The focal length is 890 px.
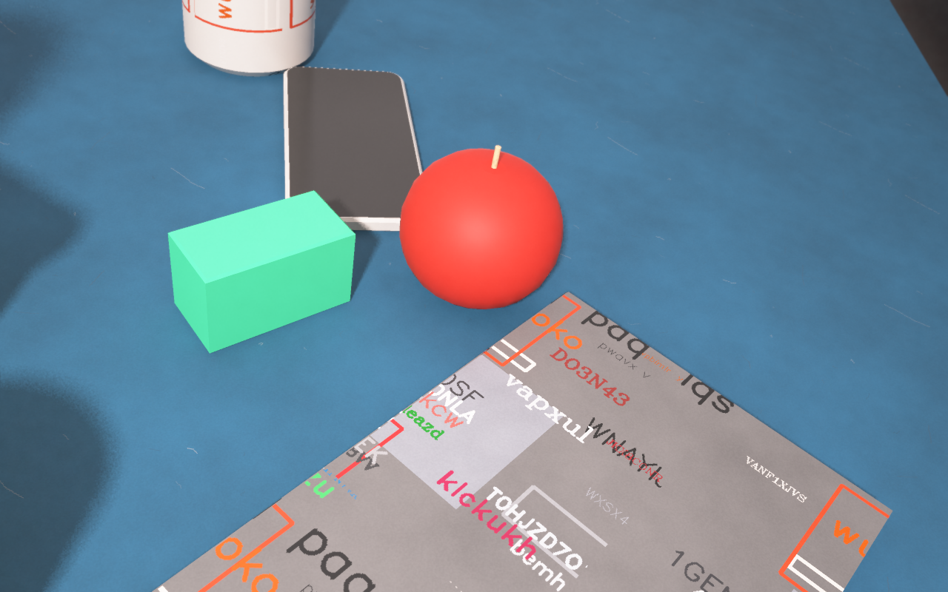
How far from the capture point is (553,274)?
43.8cm

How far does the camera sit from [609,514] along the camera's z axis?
0.317 m

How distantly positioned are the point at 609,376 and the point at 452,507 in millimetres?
96

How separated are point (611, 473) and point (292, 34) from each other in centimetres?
33.0

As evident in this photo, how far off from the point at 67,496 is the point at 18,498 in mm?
16

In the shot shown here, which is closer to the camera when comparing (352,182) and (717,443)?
(717,443)

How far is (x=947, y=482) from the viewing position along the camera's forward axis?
37.7 cm

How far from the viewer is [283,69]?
0.530 meters

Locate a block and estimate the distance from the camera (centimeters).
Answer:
(261, 268), 35.2 centimeters

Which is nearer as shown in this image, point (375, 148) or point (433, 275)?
point (433, 275)

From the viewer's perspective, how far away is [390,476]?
0.314 metres

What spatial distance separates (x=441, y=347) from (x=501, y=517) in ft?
0.329

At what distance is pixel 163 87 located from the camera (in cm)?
50.7

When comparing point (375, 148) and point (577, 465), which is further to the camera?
point (375, 148)

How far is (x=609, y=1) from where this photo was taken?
69.7 cm

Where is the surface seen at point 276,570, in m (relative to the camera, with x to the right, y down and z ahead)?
(-0.063, 0.087, 0.281)

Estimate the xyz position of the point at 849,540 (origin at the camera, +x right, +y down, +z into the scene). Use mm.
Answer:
(138, 90, 325)

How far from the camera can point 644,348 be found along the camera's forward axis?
383mm
